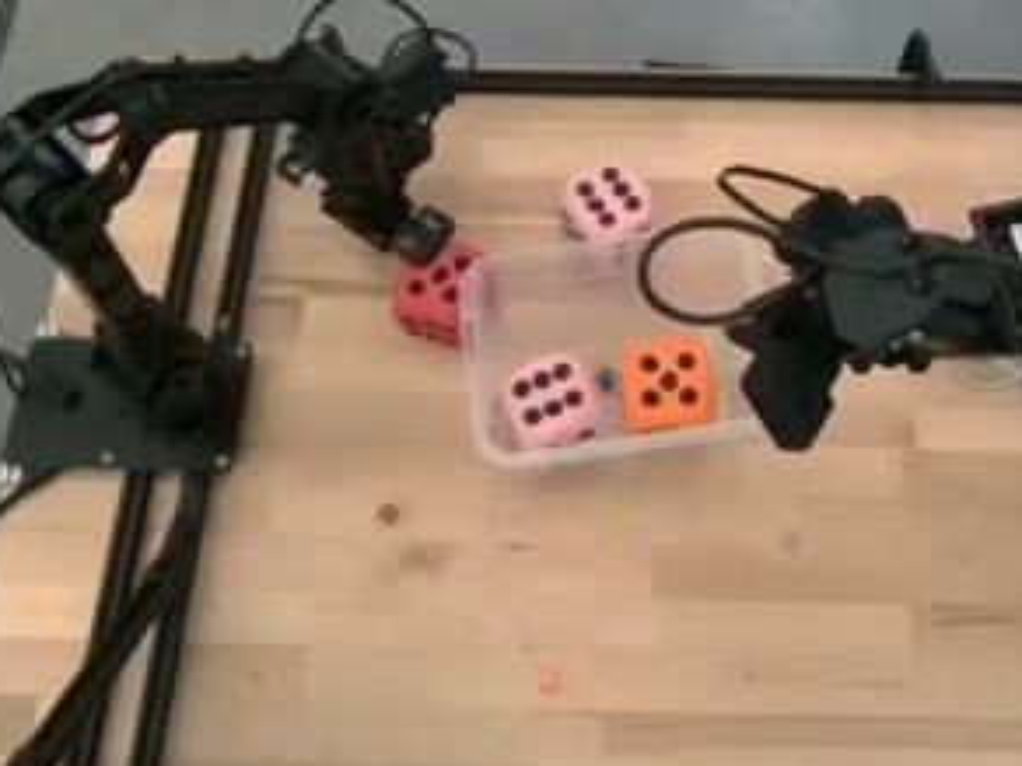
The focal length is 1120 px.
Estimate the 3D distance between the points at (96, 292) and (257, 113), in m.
0.175
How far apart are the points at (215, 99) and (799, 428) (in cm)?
46.9
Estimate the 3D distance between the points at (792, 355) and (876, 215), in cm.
13.2
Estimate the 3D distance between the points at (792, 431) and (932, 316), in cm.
13.1
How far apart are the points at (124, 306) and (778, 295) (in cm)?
49.8
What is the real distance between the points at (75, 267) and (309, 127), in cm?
20.2
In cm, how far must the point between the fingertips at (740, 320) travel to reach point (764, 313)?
1.8
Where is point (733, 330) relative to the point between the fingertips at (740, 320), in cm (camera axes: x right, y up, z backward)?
-0.6, -0.6, 1.9
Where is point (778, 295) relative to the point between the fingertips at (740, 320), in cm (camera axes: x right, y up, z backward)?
2.4, 1.7, 1.8
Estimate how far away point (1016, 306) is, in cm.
57.8
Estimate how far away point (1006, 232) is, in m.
0.591
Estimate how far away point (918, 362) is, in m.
0.661
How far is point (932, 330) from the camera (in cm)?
57.0
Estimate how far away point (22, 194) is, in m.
0.695
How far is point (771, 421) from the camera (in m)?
0.657
